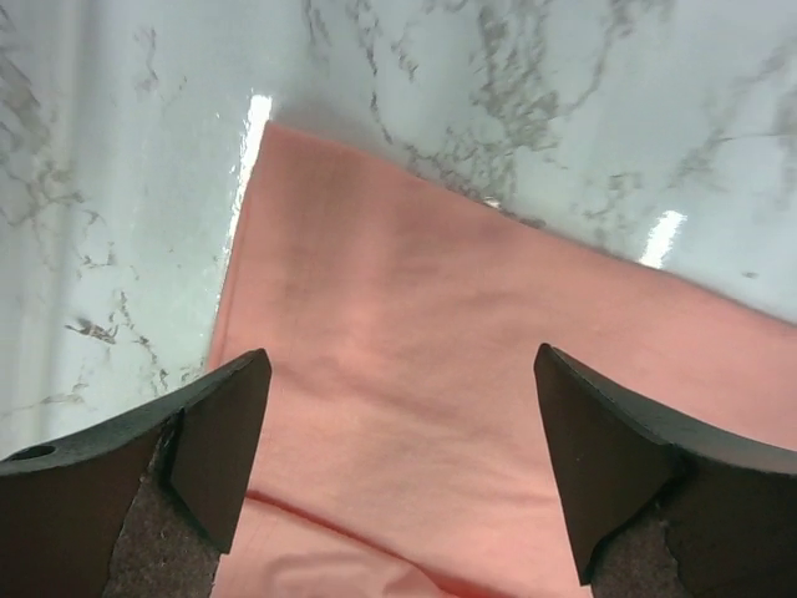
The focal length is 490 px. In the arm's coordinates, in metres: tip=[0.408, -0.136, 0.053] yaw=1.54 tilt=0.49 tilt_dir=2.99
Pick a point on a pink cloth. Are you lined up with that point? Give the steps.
Pink cloth: pixel (402, 305)
Going straight down, the gripper lands at: (394, 306)
Offset right in the image: about 0.003 m
Offset up in the image: about 0.000 m
Image right, in the arm's axes = (cos(yaw), sin(yaw)) = (cos(1.54), sin(1.54)) = (0.031, 1.000)
Image up, in the arm's axes = (-sin(yaw), cos(yaw)) = (-1.000, 0.031)
Move = offset right * image right + offset up * image up = 0.003 * (0.031, 1.000) + 0.000 * (-1.000, 0.031) = (0.000, 0.003) m
New position = tip + move = (0.408, -0.136) + (0.000, 0.003) = (0.408, -0.133) m
Distance to move = sqrt(0.000^2 + 0.003^2) = 0.003 m
Lined up (within 0.02 m)? 0.003 < 0.02, so yes
